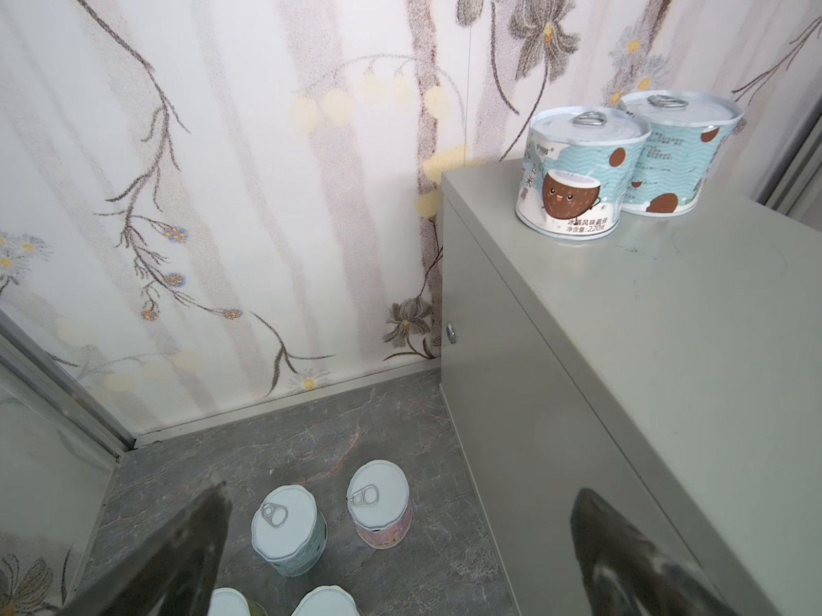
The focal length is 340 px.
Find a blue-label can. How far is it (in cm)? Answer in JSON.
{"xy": [583, 142], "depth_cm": 20.8}
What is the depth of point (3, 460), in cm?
40.8
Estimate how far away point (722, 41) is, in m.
0.46
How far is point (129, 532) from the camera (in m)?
0.46
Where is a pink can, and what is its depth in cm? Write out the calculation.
Location: (378, 495)
Edge pixels: (348, 508), (409, 500)
Apparent span = sqrt((409 - 348)^2 + (508 - 500)^2) = 62 px
True span: about 7.2 cm
Distance = focal length * true span / apparent span = 340 * 7.2 / 62 = 39.5 cm
